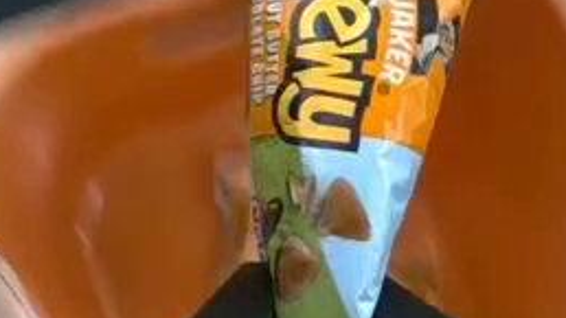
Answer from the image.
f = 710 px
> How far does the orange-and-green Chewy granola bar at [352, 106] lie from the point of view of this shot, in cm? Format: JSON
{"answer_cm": 9.3}
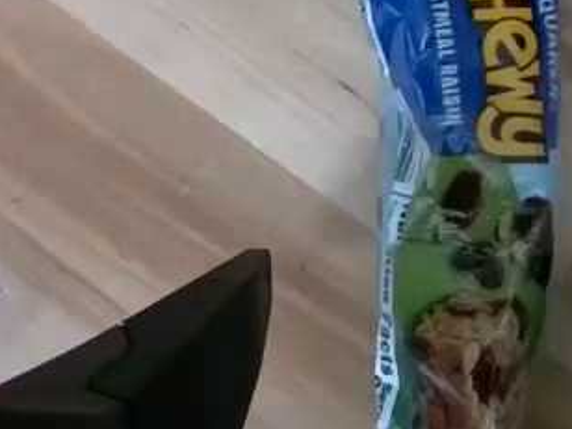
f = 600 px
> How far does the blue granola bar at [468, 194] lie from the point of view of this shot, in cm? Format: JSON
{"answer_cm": 8.9}
